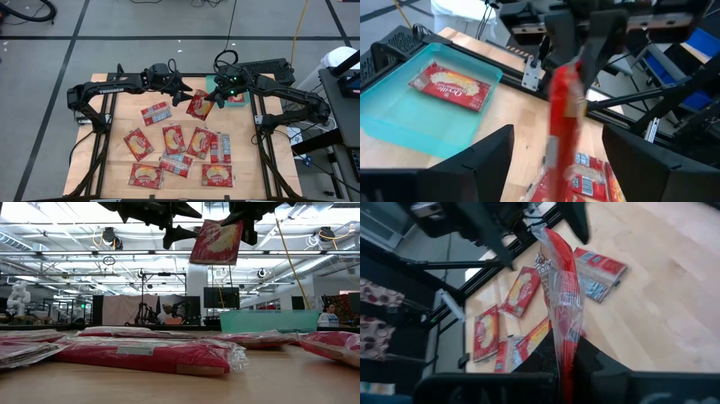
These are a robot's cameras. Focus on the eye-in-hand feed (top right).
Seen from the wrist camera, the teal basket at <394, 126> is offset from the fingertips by 28.6 centimetres to the left.
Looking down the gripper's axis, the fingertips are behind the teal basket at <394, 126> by 20.3 centimetres.
